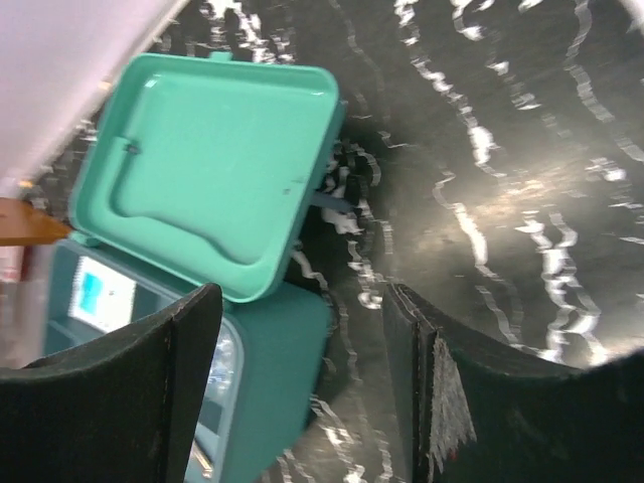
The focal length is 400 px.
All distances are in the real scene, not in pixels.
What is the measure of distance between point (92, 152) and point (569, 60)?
0.369 metres

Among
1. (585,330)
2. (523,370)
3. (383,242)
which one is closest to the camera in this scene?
(523,370)

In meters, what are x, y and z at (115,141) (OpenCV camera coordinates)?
(-0.181, -0.090, 0.342)

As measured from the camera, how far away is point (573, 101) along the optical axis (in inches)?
10.08

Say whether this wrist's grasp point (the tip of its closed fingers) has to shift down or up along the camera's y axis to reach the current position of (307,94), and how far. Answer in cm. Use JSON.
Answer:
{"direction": "up", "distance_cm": 12.1}

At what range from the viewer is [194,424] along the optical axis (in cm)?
11.6

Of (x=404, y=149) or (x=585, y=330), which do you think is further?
(x=404, y=149)

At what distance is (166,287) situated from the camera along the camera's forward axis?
0.263 metres

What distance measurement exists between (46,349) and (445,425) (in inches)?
14.81

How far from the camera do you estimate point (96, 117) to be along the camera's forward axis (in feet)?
1.640

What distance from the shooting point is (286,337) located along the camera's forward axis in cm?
28.2

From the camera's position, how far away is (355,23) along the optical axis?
32.6 centimetres

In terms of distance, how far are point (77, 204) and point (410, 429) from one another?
1.079 feet

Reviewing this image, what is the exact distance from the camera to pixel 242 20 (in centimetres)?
38.3

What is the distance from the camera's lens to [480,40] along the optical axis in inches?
11.07

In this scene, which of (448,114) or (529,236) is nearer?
(529,236)

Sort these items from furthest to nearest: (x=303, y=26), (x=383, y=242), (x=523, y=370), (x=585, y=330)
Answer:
(x=303, y=26) > (x=383, y=242) > (x=585, y=330) > (x=523, y=370)

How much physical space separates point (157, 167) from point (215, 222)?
87mm

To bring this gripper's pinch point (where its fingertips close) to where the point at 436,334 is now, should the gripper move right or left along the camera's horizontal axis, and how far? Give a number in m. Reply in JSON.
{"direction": "right", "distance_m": 0.034}

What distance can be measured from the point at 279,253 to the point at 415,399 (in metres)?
0.149

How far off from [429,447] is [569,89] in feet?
0.860

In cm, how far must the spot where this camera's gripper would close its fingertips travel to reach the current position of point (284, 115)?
17.6

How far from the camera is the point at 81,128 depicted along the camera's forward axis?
1.695 feet

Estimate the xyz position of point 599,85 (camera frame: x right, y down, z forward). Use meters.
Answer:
(0.176, -0.102, 0.249)

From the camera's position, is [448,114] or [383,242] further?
[383,242]

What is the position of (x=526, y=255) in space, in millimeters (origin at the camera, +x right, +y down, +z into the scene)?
(141, 7, 273)

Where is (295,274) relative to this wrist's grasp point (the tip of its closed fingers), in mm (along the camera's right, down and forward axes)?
(-17, 10, 215)
